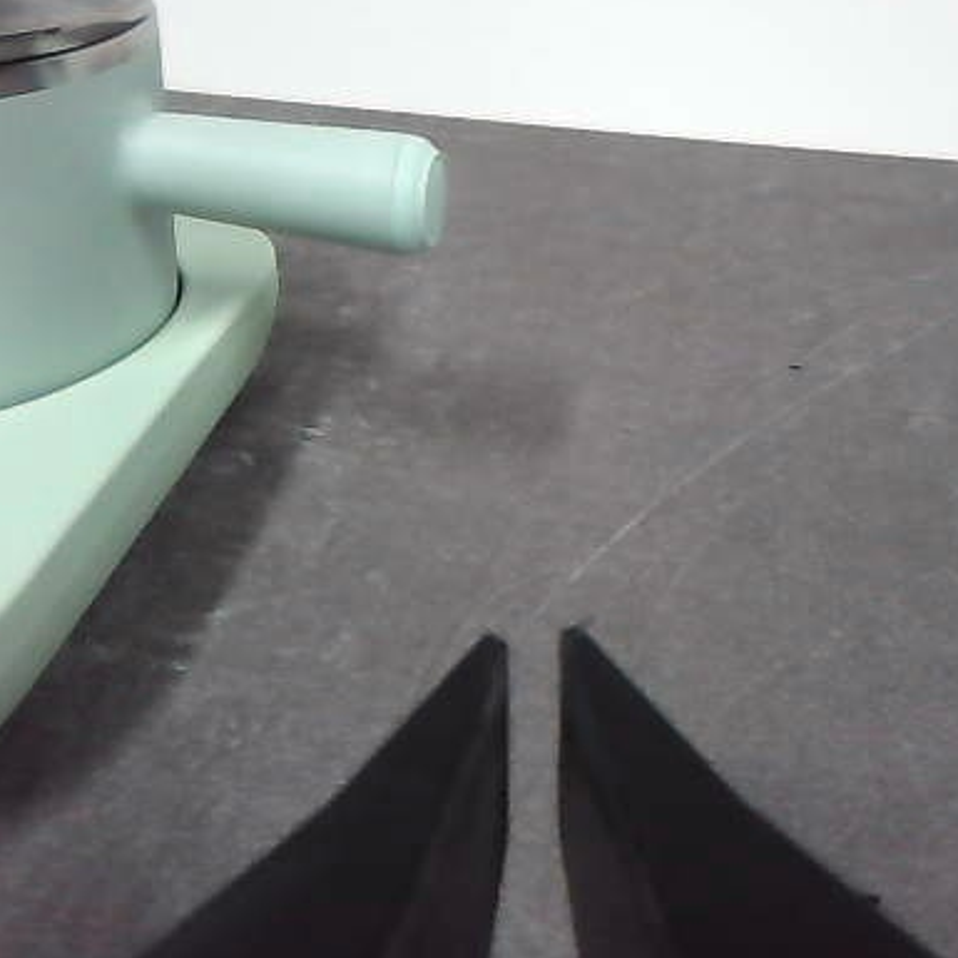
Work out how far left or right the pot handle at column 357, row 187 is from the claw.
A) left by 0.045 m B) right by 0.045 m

A) left by 0.045 m

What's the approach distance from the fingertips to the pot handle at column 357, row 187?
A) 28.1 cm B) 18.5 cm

B) 18.5 cm

